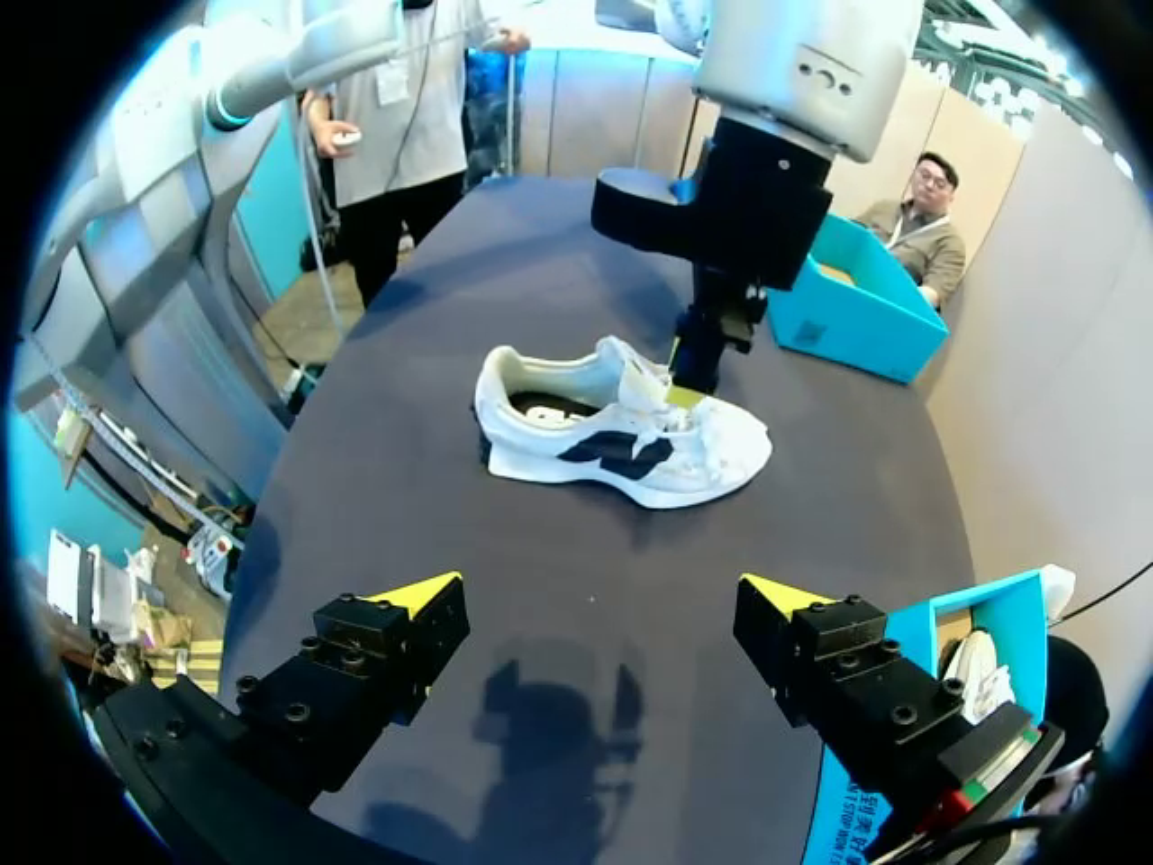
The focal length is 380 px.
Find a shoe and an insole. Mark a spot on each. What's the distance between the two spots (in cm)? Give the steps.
Shoe: pixel (645, 442), depth ≈ 32.2 cm
Insole: pixel (546, 409), depth ≈ 36.2 cm
Gap across the image ≈ 9.6 cm
Depth gap = 36.2 - 32.2 = 4.0 cm
Straight-line distance = √(gap across the image² + depth gap²) = √(9.6² + 4.0²) = 10.4 cm
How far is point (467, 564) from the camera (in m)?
0.317
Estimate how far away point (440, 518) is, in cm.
33.6
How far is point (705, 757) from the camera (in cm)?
23.7
